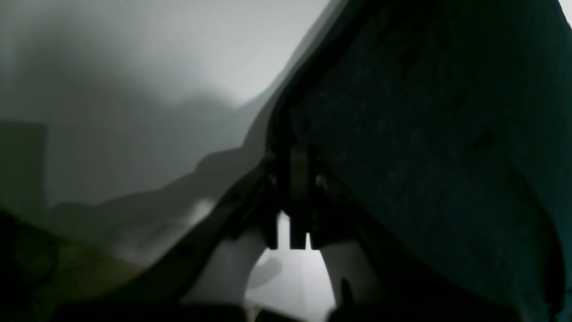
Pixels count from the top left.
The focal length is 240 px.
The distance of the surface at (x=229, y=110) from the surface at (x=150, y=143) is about 3.7 cm.
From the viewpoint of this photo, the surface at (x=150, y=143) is 10.3 cm away.
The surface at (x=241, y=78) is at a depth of 11.3 cm.
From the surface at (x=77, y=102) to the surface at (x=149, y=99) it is 2.5 cm.
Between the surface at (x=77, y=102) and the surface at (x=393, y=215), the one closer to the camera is the surface at (x=77, y=102).
